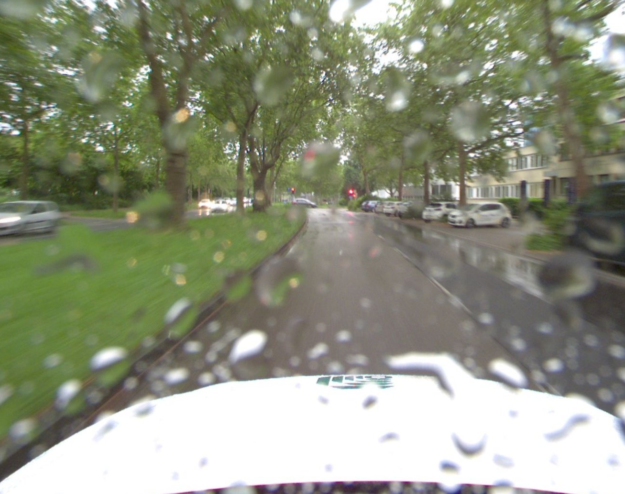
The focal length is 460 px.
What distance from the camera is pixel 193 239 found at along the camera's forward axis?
1156 cm

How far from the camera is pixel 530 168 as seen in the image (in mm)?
43049

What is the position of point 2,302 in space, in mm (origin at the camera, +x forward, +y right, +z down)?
(5374, -3307, 561)

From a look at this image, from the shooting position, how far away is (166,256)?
866 centimetres

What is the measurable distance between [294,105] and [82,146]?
20.2m

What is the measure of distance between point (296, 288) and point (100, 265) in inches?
136

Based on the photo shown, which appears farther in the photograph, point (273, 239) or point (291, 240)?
point (291, 240)

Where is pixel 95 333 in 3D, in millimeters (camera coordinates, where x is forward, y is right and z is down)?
(4711, -2040, 790)

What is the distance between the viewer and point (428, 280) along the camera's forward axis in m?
8.74

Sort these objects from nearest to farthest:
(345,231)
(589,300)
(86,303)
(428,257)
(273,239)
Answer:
(86,303), (589,300), (428,257), (273,239), (345,231)

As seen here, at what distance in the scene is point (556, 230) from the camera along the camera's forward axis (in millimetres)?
13578

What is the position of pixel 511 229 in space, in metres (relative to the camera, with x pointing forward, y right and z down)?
(21.51, 9.59, -0.81)

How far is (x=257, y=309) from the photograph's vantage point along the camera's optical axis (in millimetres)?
6819

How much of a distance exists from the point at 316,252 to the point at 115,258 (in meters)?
5.79

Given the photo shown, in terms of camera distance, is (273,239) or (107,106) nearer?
(273,239)

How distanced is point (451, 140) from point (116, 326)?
3247 cm

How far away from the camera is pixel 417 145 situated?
123ft

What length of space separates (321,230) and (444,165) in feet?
81.0

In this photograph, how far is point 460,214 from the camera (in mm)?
25509

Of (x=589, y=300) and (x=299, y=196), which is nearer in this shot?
(x=589, y=300)

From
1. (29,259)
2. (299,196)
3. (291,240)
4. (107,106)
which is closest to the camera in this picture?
(29,259)

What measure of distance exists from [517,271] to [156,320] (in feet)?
24.7

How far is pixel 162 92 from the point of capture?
14.1m
